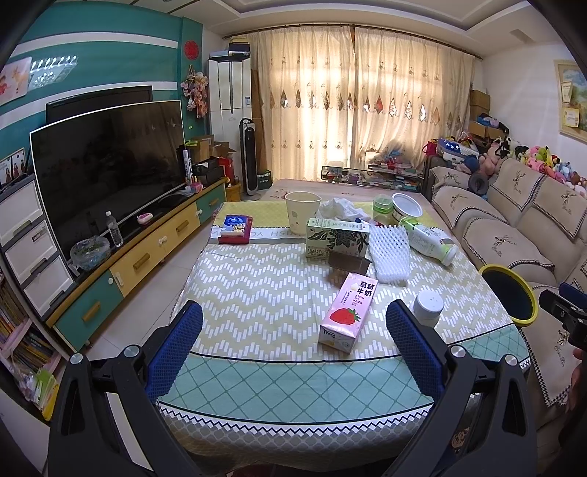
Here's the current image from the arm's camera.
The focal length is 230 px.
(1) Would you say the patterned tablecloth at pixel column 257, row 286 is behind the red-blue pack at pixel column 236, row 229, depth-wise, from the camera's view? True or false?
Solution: False.
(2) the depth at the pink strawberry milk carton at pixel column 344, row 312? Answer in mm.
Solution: Approximately 281 millimeters.
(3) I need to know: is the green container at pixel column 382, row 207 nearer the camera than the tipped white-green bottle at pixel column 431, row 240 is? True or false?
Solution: False.
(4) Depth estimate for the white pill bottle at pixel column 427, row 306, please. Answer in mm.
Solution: Approximately 224 millimeters.
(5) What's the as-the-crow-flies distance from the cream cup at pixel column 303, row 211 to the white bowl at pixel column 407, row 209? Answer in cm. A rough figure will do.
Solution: Approximately 29 centimeters.
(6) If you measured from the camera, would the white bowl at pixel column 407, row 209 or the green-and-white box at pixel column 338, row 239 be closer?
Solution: The green-and-white box.
